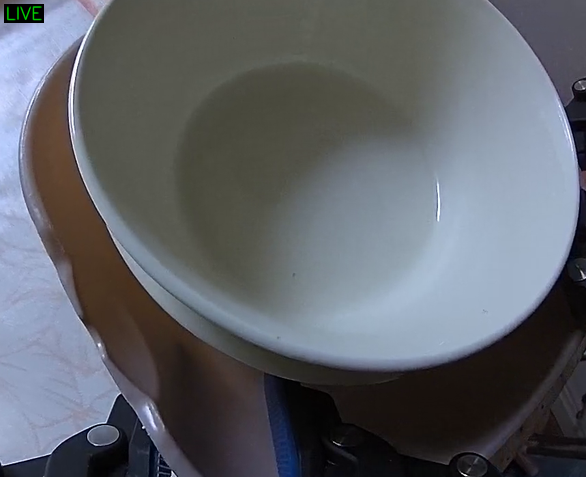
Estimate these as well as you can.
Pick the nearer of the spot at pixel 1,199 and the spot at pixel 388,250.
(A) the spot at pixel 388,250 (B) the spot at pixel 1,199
A
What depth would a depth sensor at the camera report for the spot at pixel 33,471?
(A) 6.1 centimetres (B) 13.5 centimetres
A
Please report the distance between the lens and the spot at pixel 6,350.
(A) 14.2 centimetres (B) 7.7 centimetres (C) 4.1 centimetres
A
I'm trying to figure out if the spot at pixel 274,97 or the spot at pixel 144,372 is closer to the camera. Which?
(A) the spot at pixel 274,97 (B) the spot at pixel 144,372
B
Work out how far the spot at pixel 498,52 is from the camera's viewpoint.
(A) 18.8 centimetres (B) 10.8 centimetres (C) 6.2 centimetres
B
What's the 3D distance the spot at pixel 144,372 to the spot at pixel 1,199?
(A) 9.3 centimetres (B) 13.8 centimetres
B
